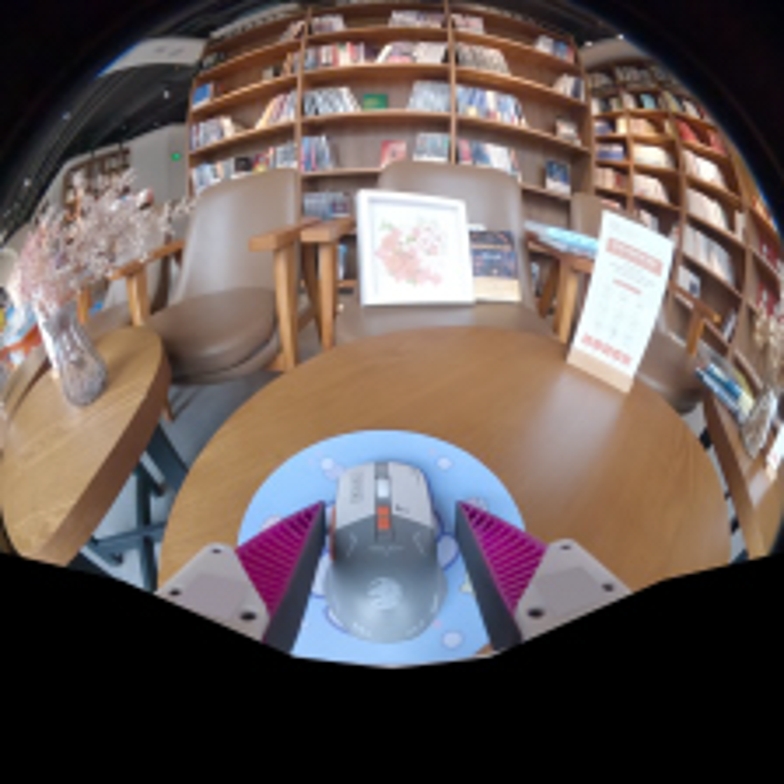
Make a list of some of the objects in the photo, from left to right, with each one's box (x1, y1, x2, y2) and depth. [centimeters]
- brown leather armchair: [119, 168, 315, 385], 73.7 cm
- small round wooden table: [161, 329, 732, 592], 23.5 cm
- blue round mouse pad: [238, 430, 525, 665], 23.4 cm
- gray computer mouse: [326, 462, 448, 644], 12.9 cm
- brown leather armchair: [336, 161, 553, 343], 75.8 cm
- white framed floral picture: [357, 189, 476, 304], 69.7 cm
- dark blue book: [469, 231, 522, 301], 76.5 cm
- dark blue book: [546, 161, 570, 196], 131.3 cm
- white sign with wooden base: [567, 210, 672, 392], 26.0 cm

